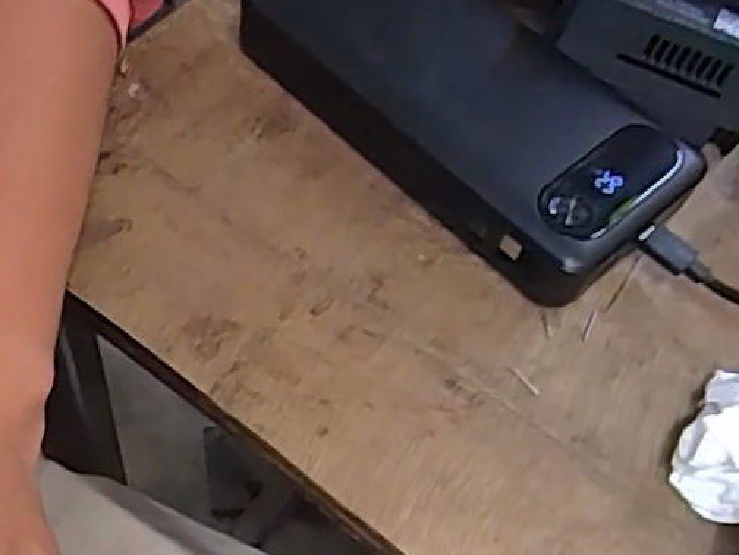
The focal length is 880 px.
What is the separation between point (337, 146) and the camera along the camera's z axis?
0.998ft

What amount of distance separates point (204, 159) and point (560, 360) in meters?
0.131

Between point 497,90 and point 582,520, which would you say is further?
point 497,90

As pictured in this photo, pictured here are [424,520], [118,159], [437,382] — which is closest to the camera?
[424,520]

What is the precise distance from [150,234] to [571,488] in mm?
146

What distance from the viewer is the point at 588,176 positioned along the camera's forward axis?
277 millimetres

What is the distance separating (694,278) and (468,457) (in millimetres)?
91

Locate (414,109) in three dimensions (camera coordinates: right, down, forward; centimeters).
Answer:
(1.3, -5.3, 28.6)

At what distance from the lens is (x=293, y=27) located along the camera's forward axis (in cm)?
30.4

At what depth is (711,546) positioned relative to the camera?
0.248m

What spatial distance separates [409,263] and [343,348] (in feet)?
0.125

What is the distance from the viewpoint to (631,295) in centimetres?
28.9

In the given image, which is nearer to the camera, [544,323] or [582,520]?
[582,520]

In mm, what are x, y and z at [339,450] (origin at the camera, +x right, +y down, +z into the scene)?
(-9, 48, 245)

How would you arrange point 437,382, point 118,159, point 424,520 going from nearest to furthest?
point 424,520
point 437,382
point 118,159

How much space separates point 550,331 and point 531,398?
0.024m

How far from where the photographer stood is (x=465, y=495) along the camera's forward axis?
0.796 ft

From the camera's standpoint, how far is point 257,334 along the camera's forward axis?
262 millimetres

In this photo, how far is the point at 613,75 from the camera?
0.313 meters

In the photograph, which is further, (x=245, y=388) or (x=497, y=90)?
(x=497, y=90)

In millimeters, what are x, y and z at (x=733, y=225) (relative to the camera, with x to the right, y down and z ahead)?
(119, -17, 310)

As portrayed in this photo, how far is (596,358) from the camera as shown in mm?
275

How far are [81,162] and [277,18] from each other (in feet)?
0.295
